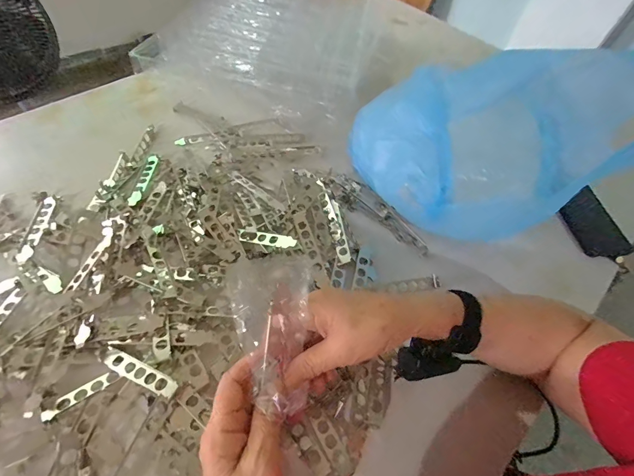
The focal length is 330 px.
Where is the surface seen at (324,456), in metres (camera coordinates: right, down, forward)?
(0.008, 0.225, 0.337)

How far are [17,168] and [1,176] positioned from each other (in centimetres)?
2.7

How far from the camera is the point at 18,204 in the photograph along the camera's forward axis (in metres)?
0.49

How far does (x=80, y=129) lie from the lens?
63.9 cm

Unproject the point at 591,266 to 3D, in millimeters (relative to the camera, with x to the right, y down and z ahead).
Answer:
(452, 46, 538)

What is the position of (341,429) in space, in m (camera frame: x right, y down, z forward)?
(0.027, 0.212, 0.361)

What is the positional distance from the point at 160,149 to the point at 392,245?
1.429ft

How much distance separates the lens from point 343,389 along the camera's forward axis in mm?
379

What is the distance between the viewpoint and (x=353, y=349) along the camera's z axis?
0.934ft

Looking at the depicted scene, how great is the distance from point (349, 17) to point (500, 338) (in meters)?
0.73

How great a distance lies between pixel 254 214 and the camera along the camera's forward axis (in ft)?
1.59

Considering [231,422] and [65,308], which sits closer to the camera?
[231,422]

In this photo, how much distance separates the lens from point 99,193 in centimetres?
48.8

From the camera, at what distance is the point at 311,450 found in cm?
34.0

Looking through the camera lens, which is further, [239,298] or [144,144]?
[144,144]

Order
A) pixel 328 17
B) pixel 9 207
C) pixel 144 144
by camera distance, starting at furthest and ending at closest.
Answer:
pixel 328 17, pixel 144 144, pixel 9 207

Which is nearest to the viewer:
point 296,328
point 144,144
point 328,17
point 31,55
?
point 296,328

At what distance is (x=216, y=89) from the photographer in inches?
27.24

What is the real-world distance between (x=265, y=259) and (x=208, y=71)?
45.0 centimetres

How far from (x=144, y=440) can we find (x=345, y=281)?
0.924 feet

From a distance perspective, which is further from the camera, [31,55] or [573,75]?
[31,55]

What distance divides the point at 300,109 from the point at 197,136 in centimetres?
19.7

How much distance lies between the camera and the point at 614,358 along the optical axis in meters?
0.31
